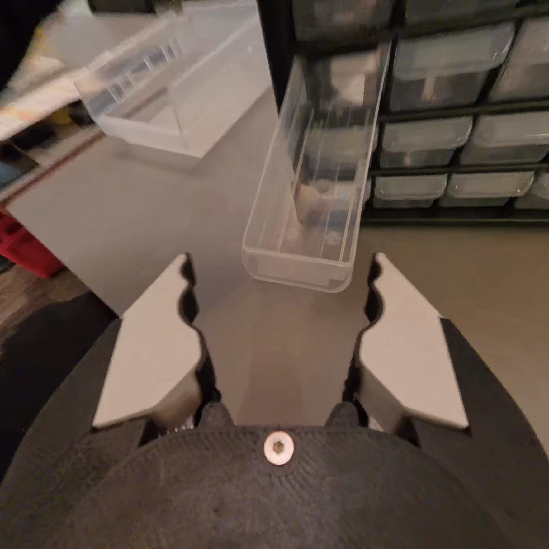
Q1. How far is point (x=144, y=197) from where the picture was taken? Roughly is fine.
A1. 37 cm

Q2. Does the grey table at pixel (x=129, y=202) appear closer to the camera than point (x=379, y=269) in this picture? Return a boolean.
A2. false

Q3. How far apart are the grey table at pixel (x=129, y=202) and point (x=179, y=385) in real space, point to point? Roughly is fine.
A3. 39 cm

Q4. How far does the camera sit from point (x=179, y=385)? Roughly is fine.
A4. 7 cm

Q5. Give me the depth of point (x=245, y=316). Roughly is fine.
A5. 24 cm

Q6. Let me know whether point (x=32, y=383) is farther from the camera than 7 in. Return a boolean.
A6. true

